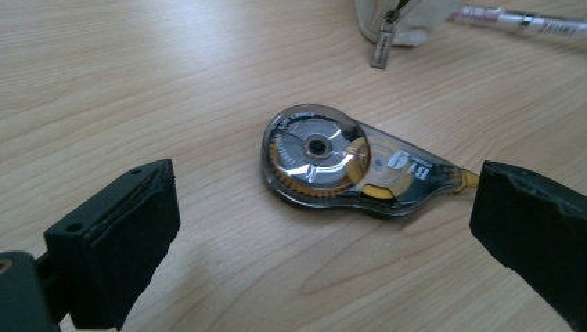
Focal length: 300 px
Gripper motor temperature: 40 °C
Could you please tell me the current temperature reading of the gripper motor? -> The gripper motor temperature reads 40 °C.
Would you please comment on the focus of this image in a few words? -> Slightly soft and grainy.
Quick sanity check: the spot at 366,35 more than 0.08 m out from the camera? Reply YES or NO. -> YES
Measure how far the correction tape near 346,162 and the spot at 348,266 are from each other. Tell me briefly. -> About 0.042 m, straight-line.
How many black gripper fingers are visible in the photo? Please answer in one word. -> Two
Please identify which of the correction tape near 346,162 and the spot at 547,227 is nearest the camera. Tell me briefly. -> The closer one is the spot at 547,227.
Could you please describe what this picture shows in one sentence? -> A correction tape dispenser with a see-through case lies on a light wooden surface between two black gripper fingers, with part of a light-coloured pouch and a pen at the top edge.
